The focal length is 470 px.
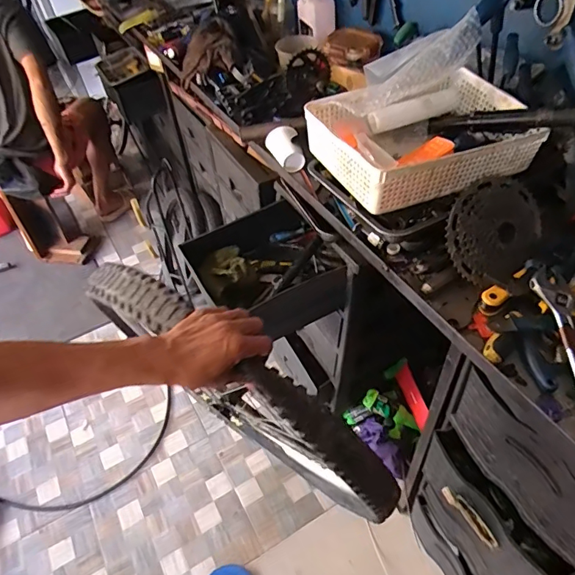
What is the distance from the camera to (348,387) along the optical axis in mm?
1365

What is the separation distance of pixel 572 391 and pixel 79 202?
228.9cm

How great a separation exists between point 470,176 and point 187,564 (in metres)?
1.219

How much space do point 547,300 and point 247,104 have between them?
81.9 cm

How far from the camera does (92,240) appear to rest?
6.981ft

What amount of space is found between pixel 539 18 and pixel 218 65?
31.47 inches

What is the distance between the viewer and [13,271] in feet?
6.653

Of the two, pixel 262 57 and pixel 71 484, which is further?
pixel 71 484

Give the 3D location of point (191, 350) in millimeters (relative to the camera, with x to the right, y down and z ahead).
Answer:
(-107, 70, 521)

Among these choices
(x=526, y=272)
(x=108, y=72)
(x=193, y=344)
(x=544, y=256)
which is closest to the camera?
(x=193, y=344)

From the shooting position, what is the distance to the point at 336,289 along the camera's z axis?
1.017m

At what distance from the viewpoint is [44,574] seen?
127.4 cm

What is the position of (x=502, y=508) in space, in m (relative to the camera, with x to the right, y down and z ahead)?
(0.401, 0.412, 0.873)

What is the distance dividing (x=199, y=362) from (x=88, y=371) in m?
0.112

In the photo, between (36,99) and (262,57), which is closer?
(262,57)

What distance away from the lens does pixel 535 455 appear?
2.235 ft

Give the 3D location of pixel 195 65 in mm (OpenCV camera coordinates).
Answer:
(-260, -623, 1316)

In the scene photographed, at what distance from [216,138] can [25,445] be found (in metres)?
1.165

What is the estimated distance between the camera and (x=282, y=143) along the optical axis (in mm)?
1041

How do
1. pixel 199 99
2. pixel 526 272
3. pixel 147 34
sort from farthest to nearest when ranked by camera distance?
pixel 147 34, pixel 199 99, pixel 526 272

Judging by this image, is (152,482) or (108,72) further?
(108,72)

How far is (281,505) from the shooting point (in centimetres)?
136.9

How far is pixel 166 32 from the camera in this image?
60.05 inches
